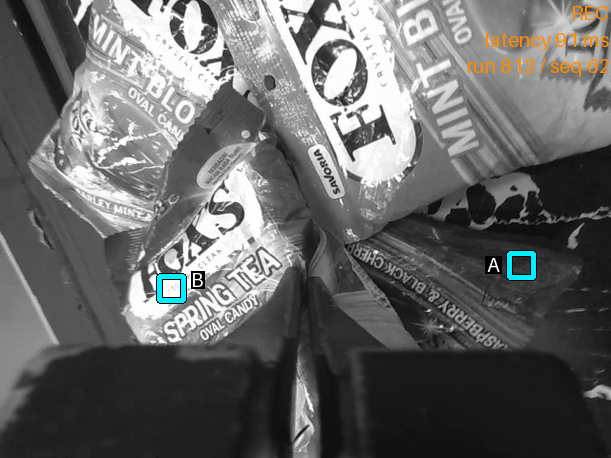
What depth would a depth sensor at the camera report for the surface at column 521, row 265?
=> 135mm
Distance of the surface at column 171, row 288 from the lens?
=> 172mm
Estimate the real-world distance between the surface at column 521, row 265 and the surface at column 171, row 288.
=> 146mm
